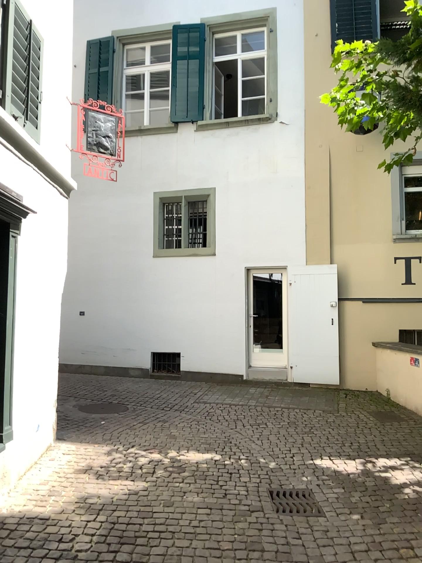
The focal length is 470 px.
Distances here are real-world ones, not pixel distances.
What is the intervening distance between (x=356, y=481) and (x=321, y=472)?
34 centimetres

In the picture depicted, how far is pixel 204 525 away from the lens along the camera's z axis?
3.32 m

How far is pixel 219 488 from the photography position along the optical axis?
3.99 metres

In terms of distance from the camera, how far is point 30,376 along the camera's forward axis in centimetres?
434

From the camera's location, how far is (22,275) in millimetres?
4215

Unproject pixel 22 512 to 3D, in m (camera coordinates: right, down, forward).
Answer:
(-1.36, 1.66, 3.35)

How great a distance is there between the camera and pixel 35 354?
4375 mm

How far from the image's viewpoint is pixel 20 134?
4.02m

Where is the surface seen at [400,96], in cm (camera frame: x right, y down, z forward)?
(159, -155, 397)

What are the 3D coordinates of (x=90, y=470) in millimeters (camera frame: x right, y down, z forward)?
(-1099, 1720, 4227)

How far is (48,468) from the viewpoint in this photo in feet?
13.8

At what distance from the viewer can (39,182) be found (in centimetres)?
444

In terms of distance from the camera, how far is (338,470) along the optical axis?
4.45m

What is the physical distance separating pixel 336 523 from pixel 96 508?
1.77 meters
